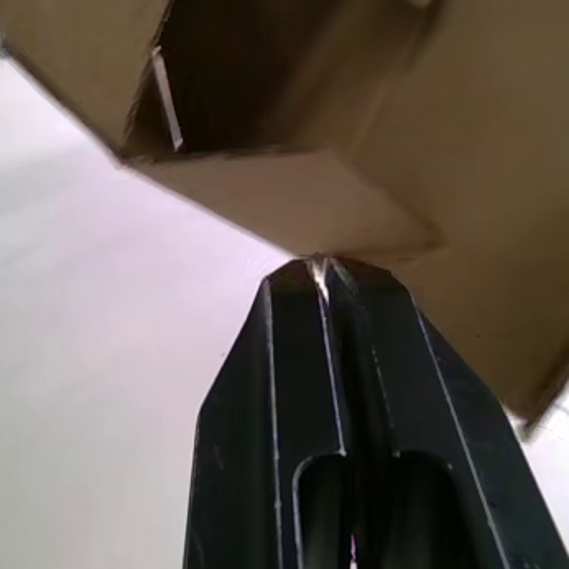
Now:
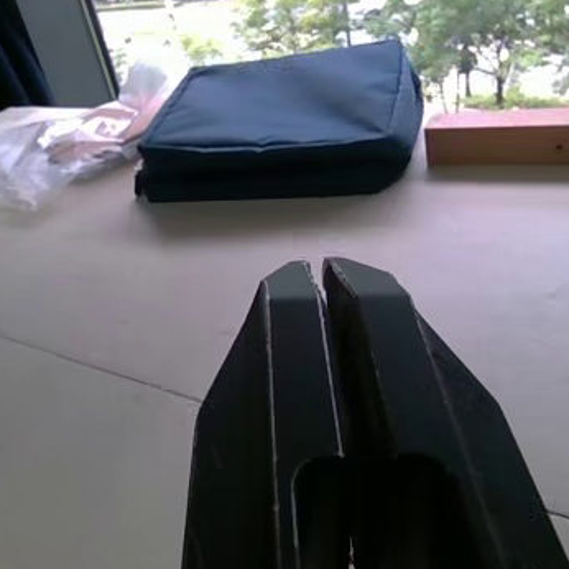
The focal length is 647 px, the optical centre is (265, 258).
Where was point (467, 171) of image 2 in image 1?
out of view
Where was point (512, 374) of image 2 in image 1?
out of view
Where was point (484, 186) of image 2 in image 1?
out of view
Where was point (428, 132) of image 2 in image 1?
out of view
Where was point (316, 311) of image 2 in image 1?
on the gripper
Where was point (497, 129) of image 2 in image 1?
out of view
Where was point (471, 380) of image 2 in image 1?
on the gripper
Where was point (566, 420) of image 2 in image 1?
out of view
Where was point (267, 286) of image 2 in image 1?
on the gripper
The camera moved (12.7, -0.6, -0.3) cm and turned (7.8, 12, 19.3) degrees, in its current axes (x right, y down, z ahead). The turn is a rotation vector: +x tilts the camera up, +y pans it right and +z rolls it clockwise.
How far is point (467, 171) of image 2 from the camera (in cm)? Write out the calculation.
Match in image 1: out of view, so can't triangulate
Depth by eye ≈ 45.3 cm
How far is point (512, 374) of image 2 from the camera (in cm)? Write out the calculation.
Match in image 1: out of view, so can't triangulate
Depth by eye ≈ 28.9 cm
